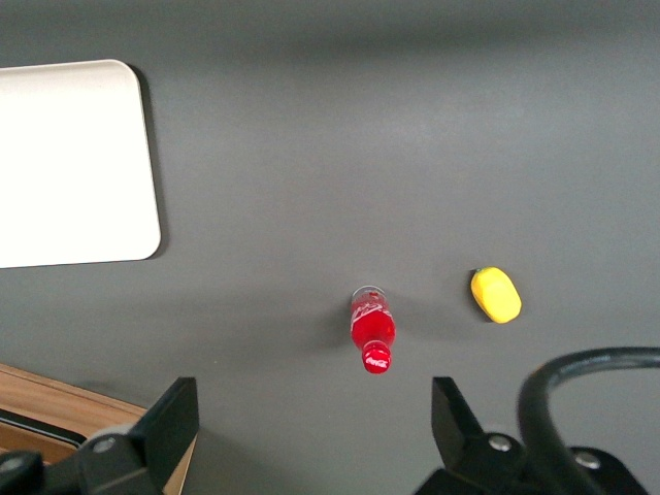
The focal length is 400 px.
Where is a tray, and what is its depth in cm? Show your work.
Pixel: (72, 159)
Edge pixels: (72, 63), (84, 263)
Size in the image = √((84 - 72)² + (263 - 63)²) = 200 px
Real size ≈ 27.2 cm
Depth = focal length × real size / size in the image = 400 × 27.2 / 200 = 54.4 cm
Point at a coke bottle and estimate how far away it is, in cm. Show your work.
Pixel: (371, 332)
Edge pixels: (350, 330), (395, 330)
Size in the image = 395 - 350 = 45 px
Real size ≈ 5.0 cm
Depth = focal length × real size / size in the image = 400 × 5.0 / 45 = 44.4 cm
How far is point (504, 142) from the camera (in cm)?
52.9
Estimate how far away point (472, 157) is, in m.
0.532
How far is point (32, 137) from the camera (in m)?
0.539
